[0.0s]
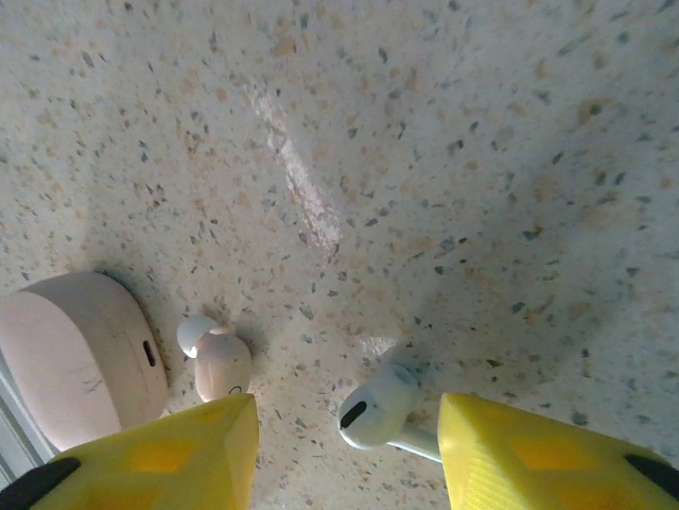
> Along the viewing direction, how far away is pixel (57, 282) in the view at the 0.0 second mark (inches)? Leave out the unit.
4.8
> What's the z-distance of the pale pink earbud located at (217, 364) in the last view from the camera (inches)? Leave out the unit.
4.5
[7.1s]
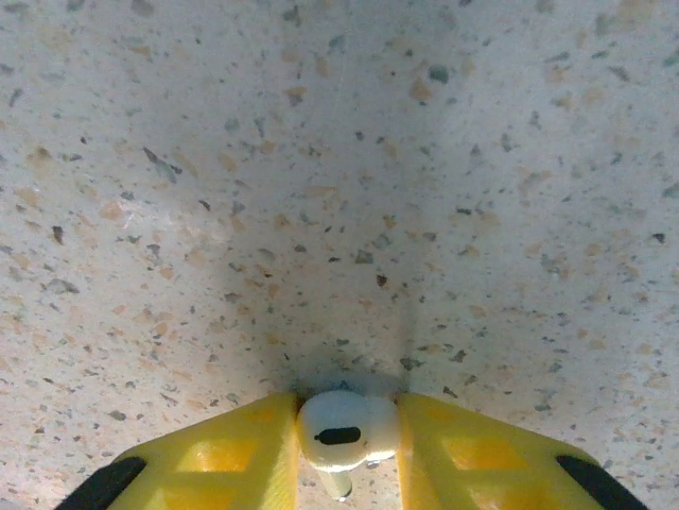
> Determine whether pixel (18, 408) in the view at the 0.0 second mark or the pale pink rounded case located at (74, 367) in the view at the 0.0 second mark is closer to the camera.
pale pink rounded case located at (74, 367) in the view at the 0.0 second mark
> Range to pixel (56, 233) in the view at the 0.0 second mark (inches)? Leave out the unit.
5.4
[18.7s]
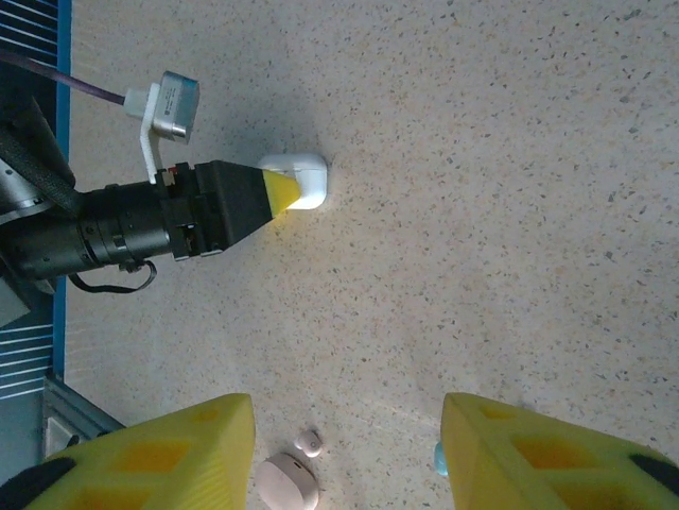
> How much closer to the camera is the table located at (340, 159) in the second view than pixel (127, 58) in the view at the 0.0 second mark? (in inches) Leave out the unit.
1.7
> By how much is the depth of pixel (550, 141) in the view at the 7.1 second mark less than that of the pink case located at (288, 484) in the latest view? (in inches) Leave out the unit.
11.2
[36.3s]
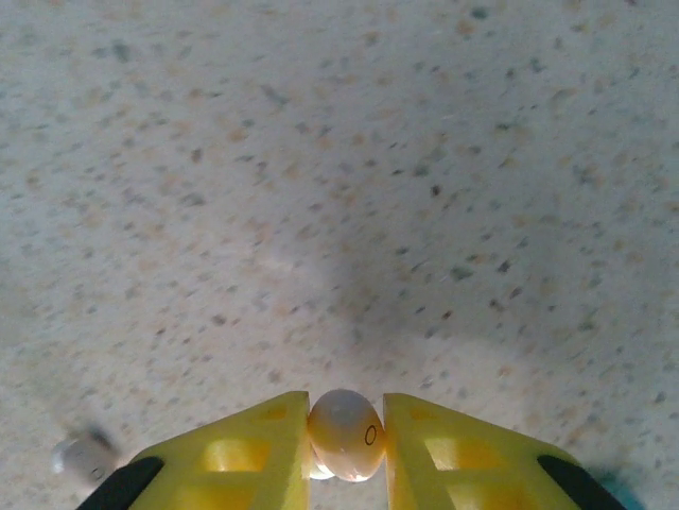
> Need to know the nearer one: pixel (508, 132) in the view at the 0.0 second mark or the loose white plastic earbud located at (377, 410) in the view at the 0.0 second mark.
pixel (508, 132) in the view at the 0.0 second mark
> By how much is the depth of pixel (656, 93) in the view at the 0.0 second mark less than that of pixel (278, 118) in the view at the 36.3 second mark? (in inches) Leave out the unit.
0.9
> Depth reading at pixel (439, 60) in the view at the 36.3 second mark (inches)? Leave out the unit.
3.3
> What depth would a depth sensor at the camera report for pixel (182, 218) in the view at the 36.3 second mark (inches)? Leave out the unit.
4.5
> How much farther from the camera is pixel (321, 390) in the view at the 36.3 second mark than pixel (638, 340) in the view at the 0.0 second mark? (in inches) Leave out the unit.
1.5
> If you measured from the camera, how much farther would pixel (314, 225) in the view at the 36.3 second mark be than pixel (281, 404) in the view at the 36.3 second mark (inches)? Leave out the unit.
0.8
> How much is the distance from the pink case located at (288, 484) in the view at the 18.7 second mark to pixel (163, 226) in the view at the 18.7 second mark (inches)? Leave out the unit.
9.2
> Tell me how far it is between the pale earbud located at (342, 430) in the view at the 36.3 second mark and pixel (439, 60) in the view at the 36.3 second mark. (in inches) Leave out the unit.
3.1
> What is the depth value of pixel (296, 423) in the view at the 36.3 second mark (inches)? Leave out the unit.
2.9
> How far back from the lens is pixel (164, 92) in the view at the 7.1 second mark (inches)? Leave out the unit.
2.4
